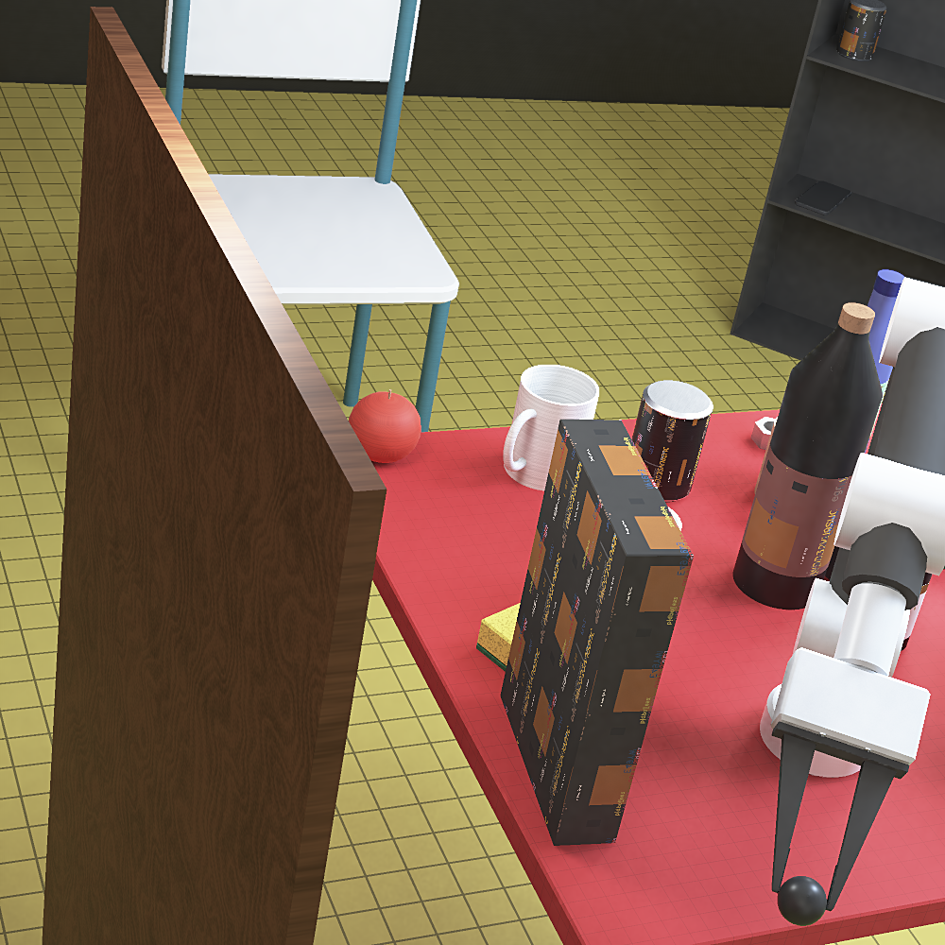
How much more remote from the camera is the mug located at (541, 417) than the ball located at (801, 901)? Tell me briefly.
The gap is 2.0 feet.

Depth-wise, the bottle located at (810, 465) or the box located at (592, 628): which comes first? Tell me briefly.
Should be the box.

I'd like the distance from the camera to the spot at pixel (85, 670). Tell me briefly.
Around 6.1 feet.

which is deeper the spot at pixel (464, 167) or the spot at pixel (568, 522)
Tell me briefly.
Looks like the spot at pixel (464, 167).

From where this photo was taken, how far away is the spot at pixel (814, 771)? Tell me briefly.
Looks like 5.3 feet.

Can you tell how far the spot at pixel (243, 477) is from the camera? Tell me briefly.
The camera is 4.2 feet from the spot at pixel (243, 477).

